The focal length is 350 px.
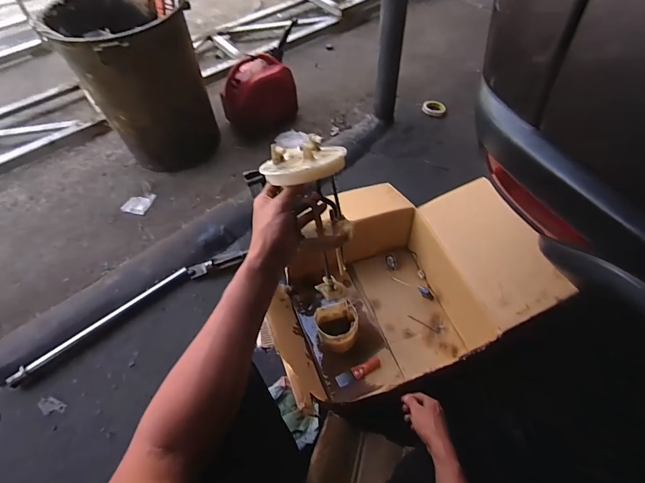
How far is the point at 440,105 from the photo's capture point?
159.5cm

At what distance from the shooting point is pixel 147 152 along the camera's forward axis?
1.330 meters

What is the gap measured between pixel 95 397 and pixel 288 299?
585mm

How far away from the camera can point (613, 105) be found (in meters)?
0.421

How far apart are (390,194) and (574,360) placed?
68.4 cm

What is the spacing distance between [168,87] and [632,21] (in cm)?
123.2

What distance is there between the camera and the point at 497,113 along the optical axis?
473mm

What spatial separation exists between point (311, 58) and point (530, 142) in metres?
1.809

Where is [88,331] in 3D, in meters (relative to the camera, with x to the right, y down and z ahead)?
(-0.702, 0.270, 1.037)

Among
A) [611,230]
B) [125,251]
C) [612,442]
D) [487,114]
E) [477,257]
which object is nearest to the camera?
[611,230]

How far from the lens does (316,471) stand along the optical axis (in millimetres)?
742

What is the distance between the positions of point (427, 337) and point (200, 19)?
93.63 inches

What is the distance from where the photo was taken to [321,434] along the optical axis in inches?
30.38

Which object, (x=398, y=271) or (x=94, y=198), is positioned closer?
(x=398, y=271)

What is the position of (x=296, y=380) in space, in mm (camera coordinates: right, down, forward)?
(-55, 300, 746)

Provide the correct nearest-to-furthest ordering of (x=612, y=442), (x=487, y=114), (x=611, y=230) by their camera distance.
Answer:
1. (x=611, y=230)
2. (x=487, y=114)
3. (x=612, y=442)

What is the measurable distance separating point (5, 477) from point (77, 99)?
1.711 meters

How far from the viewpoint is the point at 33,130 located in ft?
5.221

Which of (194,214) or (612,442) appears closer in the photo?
(612,442)

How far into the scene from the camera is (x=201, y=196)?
135.7 cm

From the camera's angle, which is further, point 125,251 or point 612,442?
point 125,251

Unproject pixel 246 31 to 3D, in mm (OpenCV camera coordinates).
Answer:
(-454, -1257, 2072)

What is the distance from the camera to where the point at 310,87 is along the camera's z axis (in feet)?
6.160
